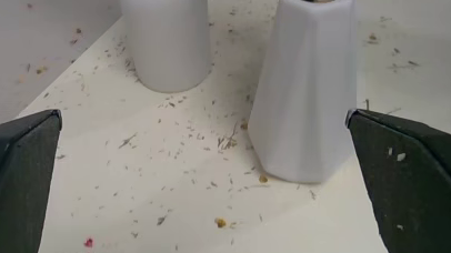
greater camera distance (the round vase at pixel x=163, y=10, the cone vase at pixel x=308, y=80) - The round vase
gripper opening for the cone vase at pixel x=308, y=80 - 6.0 centimetres
estimated 3D distance, the cone vase at pixel x=308, y=80 to the round vase at pixel x=163, y=10 - 13.8 centimetres
